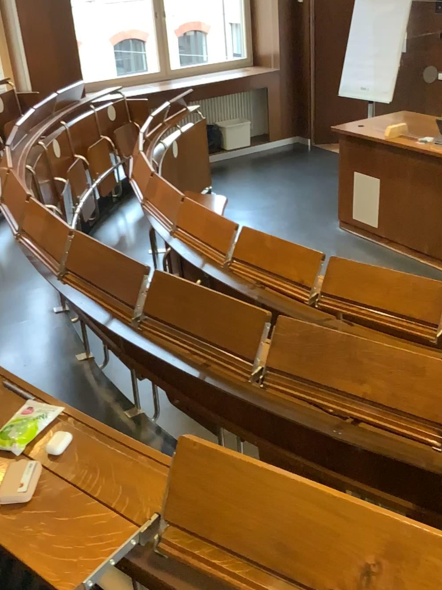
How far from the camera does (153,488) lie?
1364 millimetres

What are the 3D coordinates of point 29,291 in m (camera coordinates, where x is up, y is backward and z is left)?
(0.03, -4.67, 1.27)

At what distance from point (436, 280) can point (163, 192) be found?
191cm

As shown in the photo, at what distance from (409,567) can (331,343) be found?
3.24ft

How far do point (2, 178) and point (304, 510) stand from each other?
135 inches

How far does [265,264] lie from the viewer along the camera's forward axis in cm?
317

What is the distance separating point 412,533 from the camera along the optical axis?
1012 millimetres

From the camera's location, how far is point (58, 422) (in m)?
1.58

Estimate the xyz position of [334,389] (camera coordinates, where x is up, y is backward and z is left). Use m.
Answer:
(-0.26, -1.95, -0.32)

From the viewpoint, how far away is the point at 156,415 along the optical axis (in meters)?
3.35

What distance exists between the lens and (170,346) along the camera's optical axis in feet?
8.01

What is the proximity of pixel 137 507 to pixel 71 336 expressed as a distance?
2804 mm

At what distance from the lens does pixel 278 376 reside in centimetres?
207

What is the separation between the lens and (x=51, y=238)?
3055mm

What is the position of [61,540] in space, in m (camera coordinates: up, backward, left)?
(-0.45, -1.27, 0.29)

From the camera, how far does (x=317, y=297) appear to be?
2943 millimetres

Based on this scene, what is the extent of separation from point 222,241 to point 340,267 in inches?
31.1
